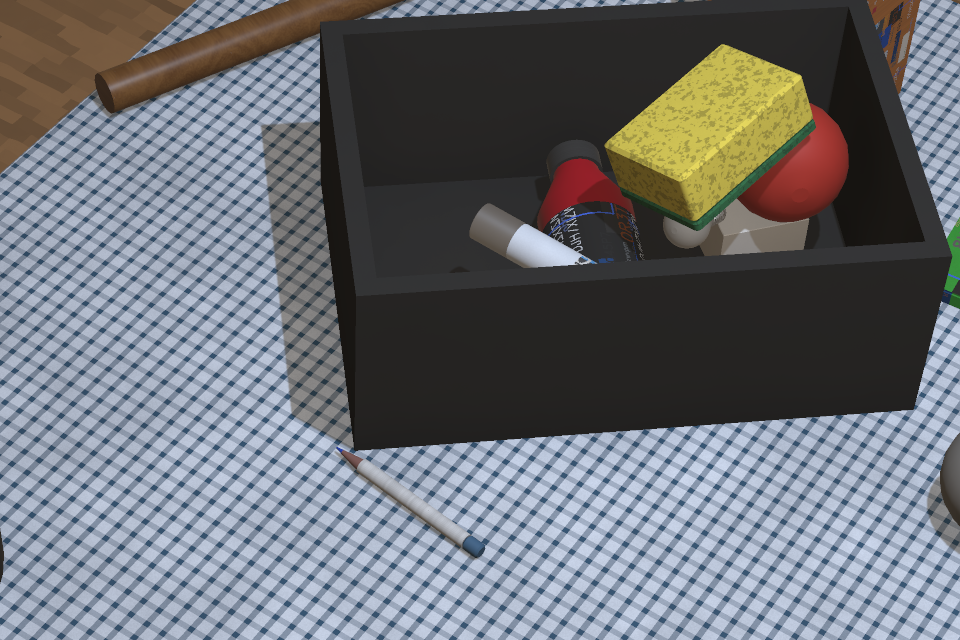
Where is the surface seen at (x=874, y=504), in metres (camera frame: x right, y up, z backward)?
(0.204, -0.096, -1.390)

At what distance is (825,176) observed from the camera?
4.683 ft

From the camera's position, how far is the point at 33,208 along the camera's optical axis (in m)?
1.51

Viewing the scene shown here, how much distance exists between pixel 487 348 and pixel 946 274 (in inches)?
9.24

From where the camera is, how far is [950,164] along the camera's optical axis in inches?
61.42

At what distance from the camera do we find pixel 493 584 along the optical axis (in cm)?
134.6

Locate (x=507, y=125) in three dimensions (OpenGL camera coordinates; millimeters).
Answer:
(15, 109, -1502)

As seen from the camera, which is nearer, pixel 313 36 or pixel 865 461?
pixel 865 461

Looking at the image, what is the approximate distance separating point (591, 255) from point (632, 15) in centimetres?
13.7

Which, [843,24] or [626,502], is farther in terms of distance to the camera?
[843,24]

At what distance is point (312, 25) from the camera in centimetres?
159.3

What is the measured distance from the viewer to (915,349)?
1.40 metres

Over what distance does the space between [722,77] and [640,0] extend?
9.89 inches

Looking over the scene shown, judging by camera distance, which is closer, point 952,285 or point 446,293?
point 446,293

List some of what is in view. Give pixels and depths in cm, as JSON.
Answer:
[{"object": "sponge", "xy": [710, 136], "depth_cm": 137.2}]

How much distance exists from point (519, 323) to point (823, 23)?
10.68 inches

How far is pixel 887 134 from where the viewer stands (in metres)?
1.41

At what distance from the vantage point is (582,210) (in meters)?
1.45
